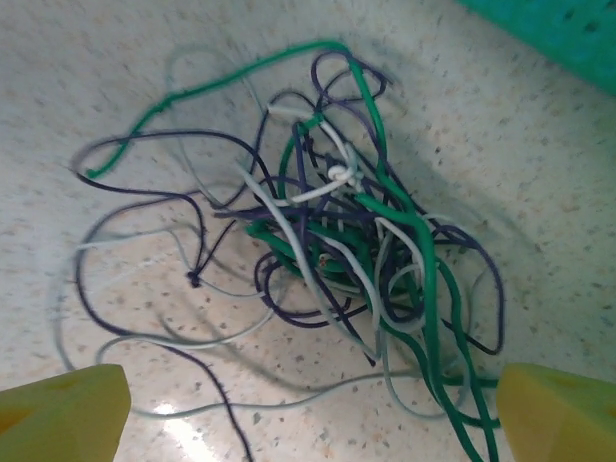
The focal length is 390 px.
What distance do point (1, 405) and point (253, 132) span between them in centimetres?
13.6

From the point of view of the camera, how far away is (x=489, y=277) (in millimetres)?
148

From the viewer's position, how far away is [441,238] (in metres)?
0.15

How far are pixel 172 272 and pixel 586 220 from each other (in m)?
0.17

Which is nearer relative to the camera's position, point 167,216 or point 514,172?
point 514,172

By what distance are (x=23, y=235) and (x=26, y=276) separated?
2.1cm

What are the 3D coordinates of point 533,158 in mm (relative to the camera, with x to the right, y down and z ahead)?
(89, -29, 154)

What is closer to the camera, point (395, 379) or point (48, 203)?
point (395, 379)

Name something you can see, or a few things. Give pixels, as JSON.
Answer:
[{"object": "cables", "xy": [334, 259]}]

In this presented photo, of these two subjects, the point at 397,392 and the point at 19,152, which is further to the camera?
the point at 19,152

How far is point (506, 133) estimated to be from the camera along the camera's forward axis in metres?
0.16

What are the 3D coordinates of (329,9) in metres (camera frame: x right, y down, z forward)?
(0.010, -0.104, 0.185)

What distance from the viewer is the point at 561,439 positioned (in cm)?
7.1

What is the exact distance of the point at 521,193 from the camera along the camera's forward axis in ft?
0.50

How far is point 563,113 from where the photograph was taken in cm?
15.6

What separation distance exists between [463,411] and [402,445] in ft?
0.08

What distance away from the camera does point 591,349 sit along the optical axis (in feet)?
0.45

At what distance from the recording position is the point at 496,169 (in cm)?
15.6
